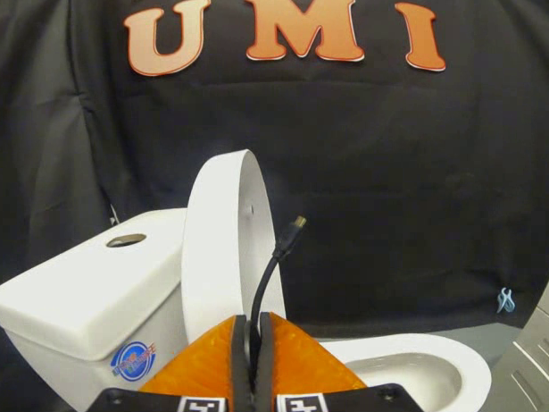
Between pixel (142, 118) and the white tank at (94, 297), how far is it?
36.6 in
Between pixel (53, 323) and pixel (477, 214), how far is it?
53.6 in
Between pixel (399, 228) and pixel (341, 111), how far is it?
21.6 in
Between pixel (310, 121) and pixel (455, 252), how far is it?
35.0 in
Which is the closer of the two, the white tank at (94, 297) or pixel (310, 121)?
the white tank at (94, 297)
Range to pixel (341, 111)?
36.6 in
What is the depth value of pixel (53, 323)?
6.8 in
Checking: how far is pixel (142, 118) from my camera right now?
37.6 in
